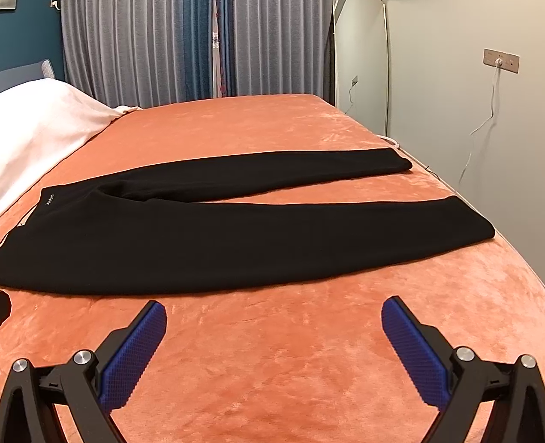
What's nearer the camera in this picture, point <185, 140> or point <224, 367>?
Point <224, 367> is in front.
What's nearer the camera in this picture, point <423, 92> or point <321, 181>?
Point <321, 181> is in front.
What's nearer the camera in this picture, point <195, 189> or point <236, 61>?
Point <195, 189> is in front.
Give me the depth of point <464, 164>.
Its depth is about 117.4cm.
